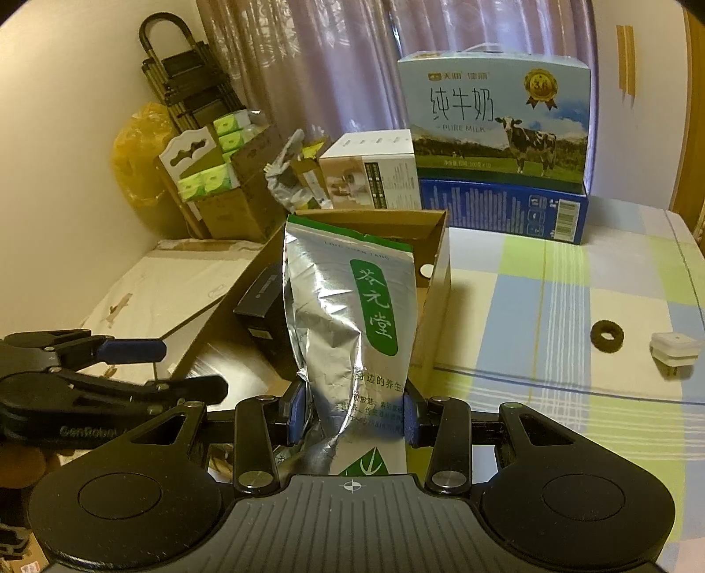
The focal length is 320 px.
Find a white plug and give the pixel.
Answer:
(674,353)

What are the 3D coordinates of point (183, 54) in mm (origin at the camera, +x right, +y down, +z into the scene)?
(-935, -1393, 1257)

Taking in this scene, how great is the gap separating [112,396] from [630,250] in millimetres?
667

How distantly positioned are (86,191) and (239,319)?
57.06 inches

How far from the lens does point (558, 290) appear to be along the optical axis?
1.320 ft

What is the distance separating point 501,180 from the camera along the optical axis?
17.51 inches

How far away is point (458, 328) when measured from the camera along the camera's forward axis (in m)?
0.41

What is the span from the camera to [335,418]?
4.49 inches

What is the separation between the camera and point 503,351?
0.37 meters

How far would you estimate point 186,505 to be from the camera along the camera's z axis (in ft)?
0.15

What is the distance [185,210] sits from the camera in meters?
1.27

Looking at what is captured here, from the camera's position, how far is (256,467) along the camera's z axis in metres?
0.06

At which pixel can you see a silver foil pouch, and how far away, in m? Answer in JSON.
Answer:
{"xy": [347, 326], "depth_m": 0.125}

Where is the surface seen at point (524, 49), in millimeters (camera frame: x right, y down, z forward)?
(688, -1021, 882)

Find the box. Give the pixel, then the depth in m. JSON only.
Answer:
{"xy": [434, 273], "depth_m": 0.303}

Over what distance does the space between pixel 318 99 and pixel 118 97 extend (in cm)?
104.3

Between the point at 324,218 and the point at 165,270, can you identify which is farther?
the point at 165,270

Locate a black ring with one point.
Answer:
(608,336)

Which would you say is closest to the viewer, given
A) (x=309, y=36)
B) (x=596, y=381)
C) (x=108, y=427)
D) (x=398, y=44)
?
(x=108, y=427)

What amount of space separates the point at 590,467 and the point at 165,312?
1.25m

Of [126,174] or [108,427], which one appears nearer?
[108,427]
